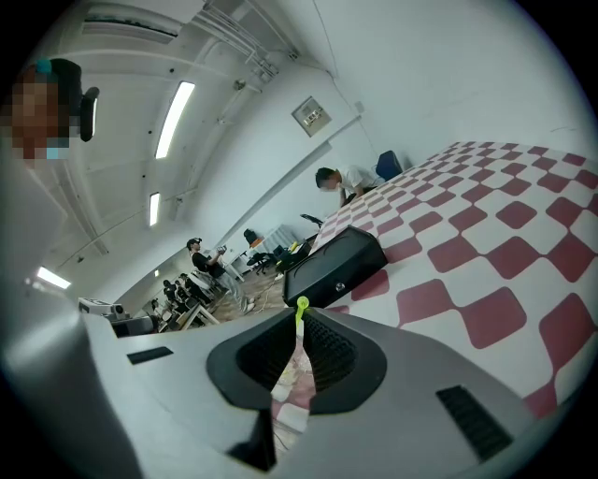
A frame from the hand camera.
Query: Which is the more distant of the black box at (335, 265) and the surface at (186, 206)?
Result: surface at (186, 206)
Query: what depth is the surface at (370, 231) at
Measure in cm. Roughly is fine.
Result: 44
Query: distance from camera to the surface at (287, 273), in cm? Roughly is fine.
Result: 42
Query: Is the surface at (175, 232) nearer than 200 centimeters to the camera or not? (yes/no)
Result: No
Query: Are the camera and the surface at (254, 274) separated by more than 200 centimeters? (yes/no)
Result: Yes
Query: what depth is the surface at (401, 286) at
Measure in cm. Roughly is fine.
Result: 22
